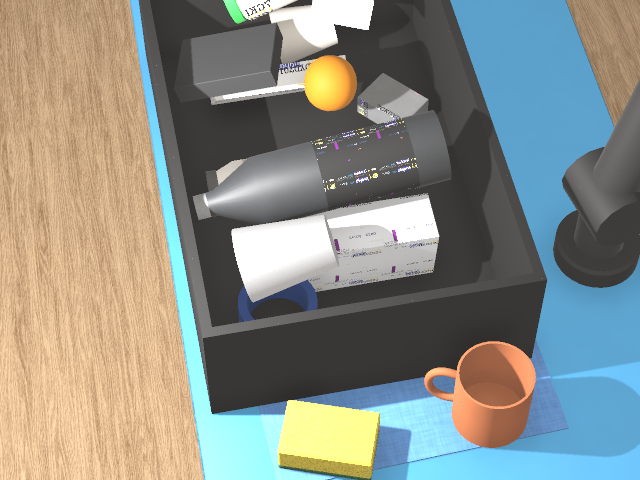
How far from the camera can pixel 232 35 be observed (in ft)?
6.845

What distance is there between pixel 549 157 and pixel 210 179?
462 mm

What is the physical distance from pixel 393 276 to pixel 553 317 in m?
0.208

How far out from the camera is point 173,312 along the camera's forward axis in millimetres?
2727

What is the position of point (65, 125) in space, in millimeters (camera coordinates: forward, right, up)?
(2978, -482, 217)

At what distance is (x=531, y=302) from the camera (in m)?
1.840

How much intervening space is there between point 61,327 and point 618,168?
1.185 metres

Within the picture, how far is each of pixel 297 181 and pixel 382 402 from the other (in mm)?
287

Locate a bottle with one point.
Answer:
[332,172]

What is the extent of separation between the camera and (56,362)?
2668mm

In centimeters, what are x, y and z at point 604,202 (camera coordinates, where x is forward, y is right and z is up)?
(189.3, 34.2, 4.5)

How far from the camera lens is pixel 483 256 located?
6.667 ft

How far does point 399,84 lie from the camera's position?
2.164 m

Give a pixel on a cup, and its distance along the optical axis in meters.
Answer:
[302, 33], 2.110 meters

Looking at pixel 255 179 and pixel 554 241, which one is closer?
pixel 255 179

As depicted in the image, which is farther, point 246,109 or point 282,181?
point 246,109

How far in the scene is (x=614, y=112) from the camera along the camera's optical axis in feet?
9.821

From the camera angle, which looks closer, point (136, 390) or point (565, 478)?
point (565, 478)

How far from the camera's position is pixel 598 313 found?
1.986 meters
